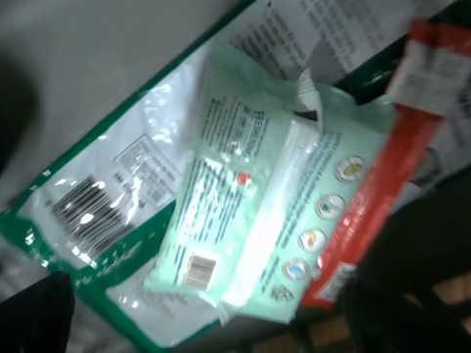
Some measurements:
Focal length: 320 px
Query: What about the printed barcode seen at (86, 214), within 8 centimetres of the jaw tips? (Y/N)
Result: N
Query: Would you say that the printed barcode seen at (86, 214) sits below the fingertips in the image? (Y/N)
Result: N
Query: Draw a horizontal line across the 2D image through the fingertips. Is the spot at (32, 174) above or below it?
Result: above
